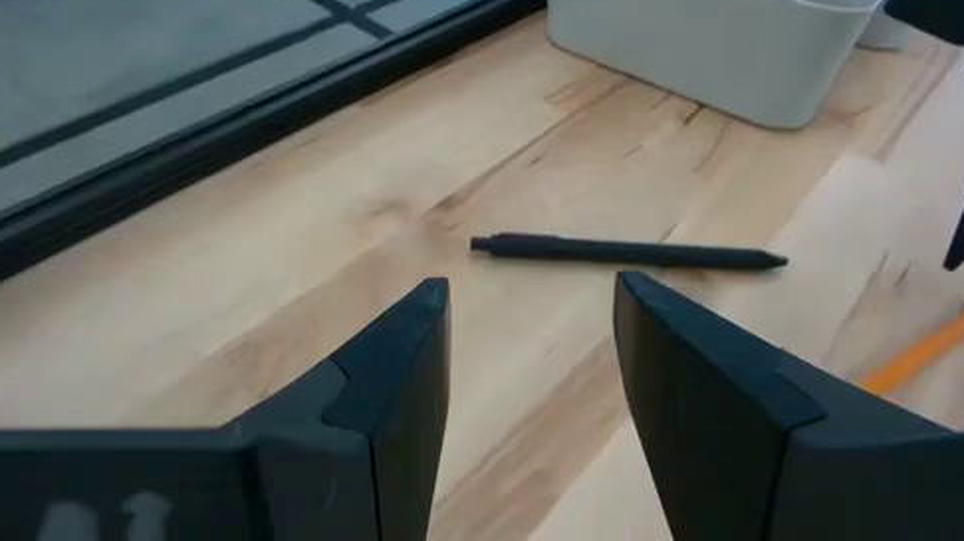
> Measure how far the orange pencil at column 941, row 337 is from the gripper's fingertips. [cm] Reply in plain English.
Straight-line range from the fingertips to the orange pencil at column 941, row 337: 25.2 centimeters.
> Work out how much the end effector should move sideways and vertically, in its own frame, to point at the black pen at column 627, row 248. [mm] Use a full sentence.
To line the gripper up with the black pen at column 627, row 248 in its own frame, it should move 61 millimeters to the right and 70 millimeters down.
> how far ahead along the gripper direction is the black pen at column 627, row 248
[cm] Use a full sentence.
The fingertips would draw level with the black pen at column 627, row 248 after a forward move of 17.0 centimeters.
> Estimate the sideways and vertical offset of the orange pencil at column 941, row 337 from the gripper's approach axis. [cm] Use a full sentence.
The sideways and vertical offset from the gripper's axis to the orange pencil at column 941, row 337 is 18.9 centimeters to the right and 9.6 centimeters down.
